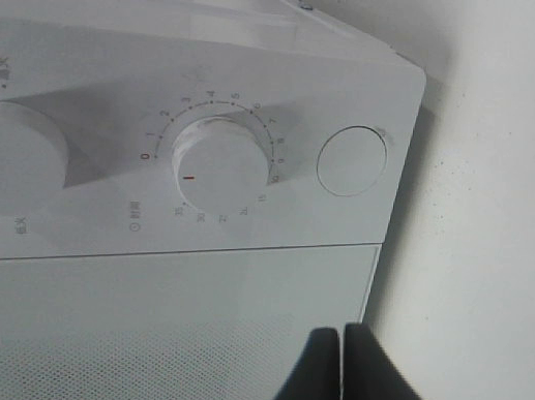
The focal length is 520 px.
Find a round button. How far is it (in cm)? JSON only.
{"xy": [350, 161], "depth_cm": 23.5}
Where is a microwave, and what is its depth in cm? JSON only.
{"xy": [123, 311], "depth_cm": 22.9}
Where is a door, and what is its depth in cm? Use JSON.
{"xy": [154, 342], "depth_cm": 24.2}
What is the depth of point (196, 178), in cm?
19.7
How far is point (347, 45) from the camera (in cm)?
24.1
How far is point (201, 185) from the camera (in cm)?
19.9
